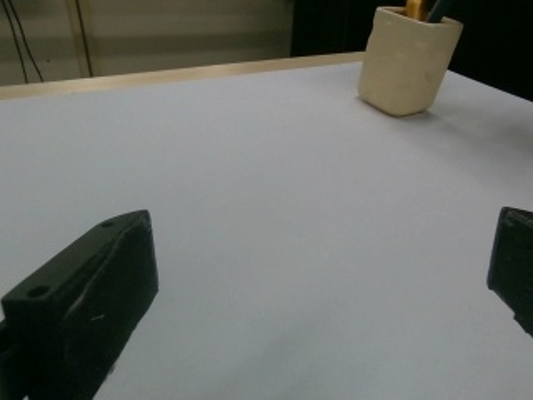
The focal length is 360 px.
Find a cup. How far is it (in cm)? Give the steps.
Location: (410, 49)
Edges: (394, 113), (418, 22)
Size in pixels = sqrt((418 - 394)^2 + (113 - 22)^2) = 94 px
Actual size ≈ 10.2 cm
Depth = focal length * actual size / size in pixels = 360 * 10.2 / 94 = 39.1 cm
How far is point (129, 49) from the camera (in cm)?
143.3
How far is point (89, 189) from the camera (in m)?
0.262
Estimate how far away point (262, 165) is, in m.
0.318
